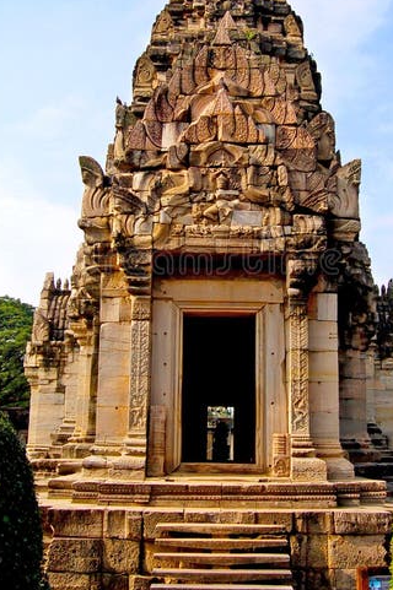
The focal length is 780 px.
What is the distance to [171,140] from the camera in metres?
11.4

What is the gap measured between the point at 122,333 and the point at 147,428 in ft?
4.76

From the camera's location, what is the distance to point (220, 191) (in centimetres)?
1077

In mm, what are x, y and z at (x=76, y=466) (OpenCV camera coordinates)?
(-1791, 2563, 11983)

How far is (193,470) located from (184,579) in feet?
8.10

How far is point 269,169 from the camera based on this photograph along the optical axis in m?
10.9

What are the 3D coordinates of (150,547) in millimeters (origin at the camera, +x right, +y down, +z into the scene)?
(-524, 2884, 9186)

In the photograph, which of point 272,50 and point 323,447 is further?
point 272,50

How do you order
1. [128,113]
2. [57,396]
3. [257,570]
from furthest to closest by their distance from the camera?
1. [57,396]
2. [128,113]
3. [257,570]

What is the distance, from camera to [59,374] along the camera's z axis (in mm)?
22469

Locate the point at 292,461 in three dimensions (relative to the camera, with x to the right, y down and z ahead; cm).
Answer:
(123, 211, 1008)

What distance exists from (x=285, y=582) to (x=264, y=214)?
472cm

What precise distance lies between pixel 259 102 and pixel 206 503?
5.75m

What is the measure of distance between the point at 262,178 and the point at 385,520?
4709 millimetres

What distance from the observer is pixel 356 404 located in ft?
44.3

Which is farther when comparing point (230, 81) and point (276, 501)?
point (230, 81)

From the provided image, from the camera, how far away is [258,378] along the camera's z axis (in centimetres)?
1088

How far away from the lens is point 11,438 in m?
4.35

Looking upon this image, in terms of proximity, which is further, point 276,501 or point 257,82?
point 257,82

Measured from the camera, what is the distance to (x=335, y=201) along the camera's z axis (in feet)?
37.0

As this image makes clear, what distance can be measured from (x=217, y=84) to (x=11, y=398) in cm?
3145

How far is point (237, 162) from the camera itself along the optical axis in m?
10.9

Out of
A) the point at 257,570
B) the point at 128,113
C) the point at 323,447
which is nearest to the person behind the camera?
the point at 257,570
